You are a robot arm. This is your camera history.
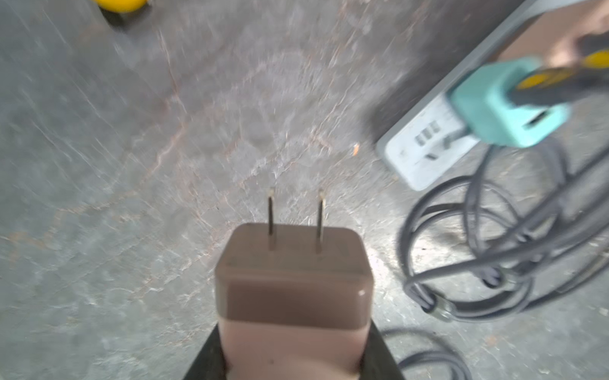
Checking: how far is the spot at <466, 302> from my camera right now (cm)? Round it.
25 cm
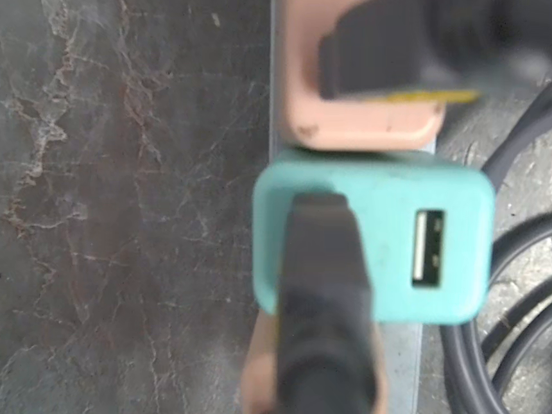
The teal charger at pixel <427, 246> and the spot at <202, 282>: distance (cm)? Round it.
10 cm
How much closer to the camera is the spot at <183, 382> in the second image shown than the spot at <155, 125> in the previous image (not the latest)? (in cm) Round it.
4 cm
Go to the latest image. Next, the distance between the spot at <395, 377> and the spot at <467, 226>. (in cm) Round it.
7 cm
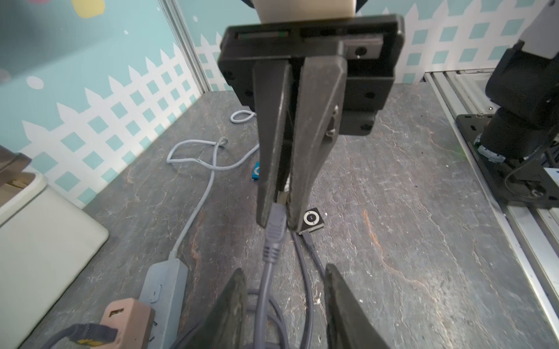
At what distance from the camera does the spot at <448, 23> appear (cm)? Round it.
46 cm
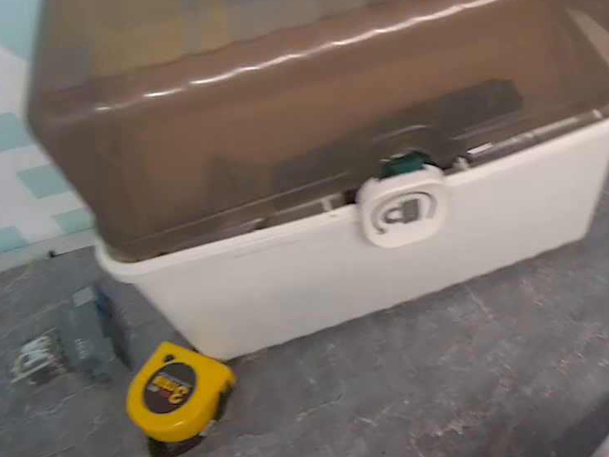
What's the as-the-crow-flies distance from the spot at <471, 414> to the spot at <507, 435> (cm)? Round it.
3 cm
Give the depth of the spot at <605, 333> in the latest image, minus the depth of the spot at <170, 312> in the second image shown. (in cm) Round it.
21 cm
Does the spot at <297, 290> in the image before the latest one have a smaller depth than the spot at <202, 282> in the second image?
no
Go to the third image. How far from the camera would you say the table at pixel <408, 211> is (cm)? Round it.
28 cm
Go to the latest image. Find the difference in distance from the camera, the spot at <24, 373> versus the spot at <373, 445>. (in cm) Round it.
8 cm
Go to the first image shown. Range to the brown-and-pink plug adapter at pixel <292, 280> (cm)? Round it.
6 cm
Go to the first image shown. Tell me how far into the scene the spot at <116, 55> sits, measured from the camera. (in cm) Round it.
19 cm
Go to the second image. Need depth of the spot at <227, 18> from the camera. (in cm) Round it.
14 cm
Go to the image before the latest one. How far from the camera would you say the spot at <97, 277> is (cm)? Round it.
29 cm
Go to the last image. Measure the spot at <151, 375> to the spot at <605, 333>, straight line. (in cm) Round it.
32 cm
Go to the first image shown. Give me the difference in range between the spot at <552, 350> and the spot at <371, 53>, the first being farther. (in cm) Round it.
7 cm
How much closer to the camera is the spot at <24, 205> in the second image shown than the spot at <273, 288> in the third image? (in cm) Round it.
9 cm
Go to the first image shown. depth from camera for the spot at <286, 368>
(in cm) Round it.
7 cm
